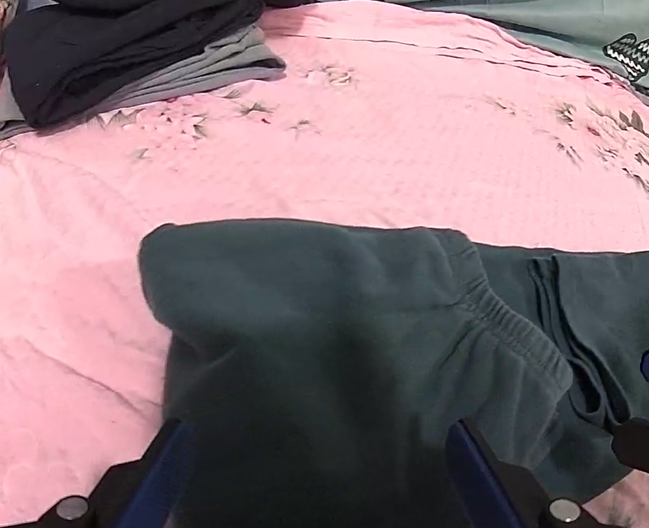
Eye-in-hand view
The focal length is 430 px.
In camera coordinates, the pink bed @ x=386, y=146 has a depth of 30.8 cm.
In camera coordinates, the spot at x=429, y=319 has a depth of 16.9 cm.
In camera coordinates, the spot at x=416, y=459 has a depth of 12.8 cm.
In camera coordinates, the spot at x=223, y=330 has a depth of 14.1 cm.
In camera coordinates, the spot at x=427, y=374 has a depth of 15.2 cm.
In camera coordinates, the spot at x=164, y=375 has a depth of 17.0 cm.
